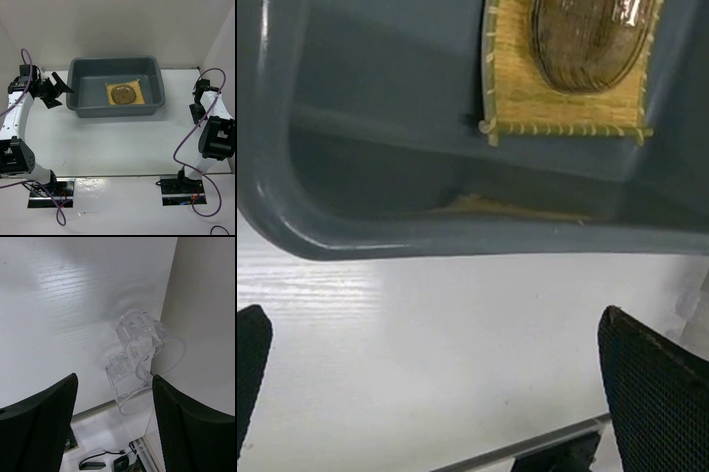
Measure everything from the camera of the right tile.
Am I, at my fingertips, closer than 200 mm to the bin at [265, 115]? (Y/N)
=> Y
